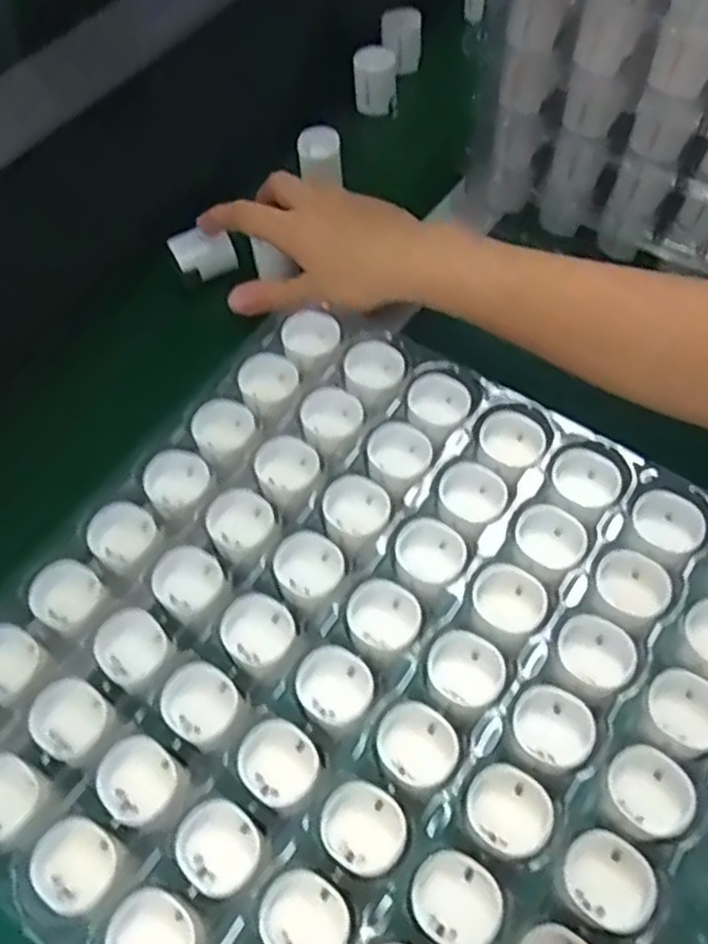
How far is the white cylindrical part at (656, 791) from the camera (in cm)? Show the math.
Edges: (651, 746), (651, 839)
Real size: about 3.5 cm
Size in the image = 839 - 746 = 93 px
Focal length: about 750 px
Depth = focal length * real size / size in the image = 750 * 3.5 / 93 = 28.2 cm
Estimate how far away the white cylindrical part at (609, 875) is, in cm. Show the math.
Edges: (609, 831), (610, 933)
Real size: about 3.7 cm
Size in the image = sqrt((610 - 609)^2 + (933 - 831)^2) = 102 px
Depth = focal length * real size / size in the image = 750 * 3.7 / 102 = 27.2 cm
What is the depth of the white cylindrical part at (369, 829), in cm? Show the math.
Edges: (363, 781), (363, 878)
Real size: about 3.7 cm
Size in the image = 878 - 781 = 97 px
Depth = focal length * real size / size in the image = 750 * 3.7 / 97 = 28.6 cm
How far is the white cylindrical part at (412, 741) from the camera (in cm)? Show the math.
Edges: (418, 702), (418, 791)
Real size: about 3.5 cm
Size in the image = 791 - 702 = 89 px
Depth = focal length * real size / size in the image = 750 * 3.5 / 89 = 29.5 cm
